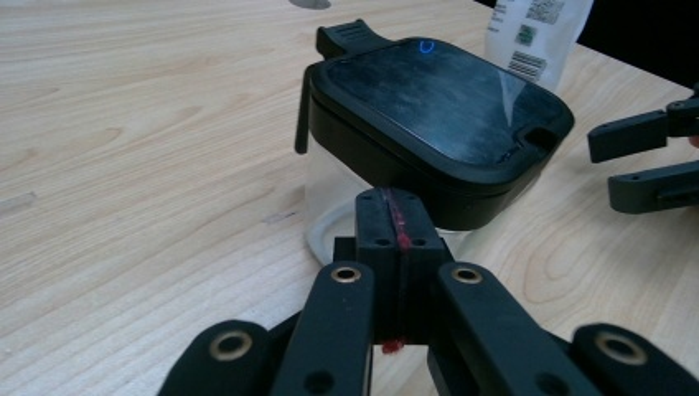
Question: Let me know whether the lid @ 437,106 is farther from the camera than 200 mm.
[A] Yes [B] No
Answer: B

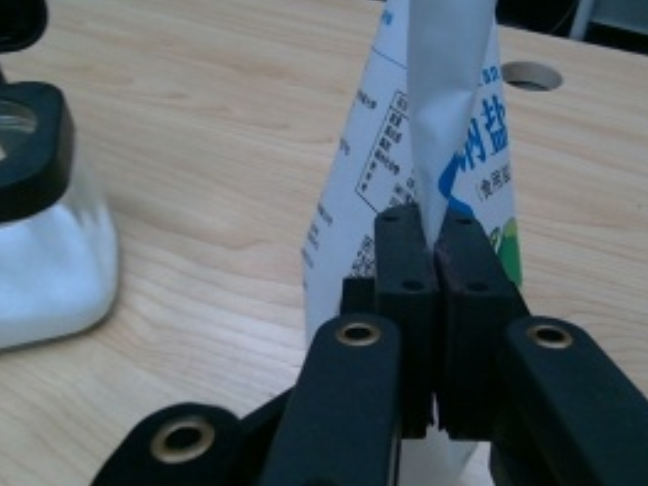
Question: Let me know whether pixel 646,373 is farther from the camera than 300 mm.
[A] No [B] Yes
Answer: A

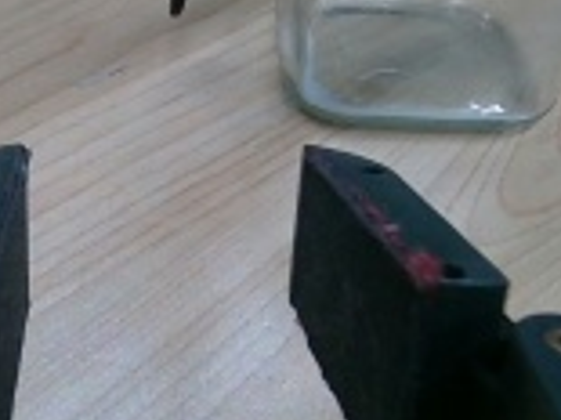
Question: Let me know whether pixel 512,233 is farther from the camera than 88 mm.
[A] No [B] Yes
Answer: B

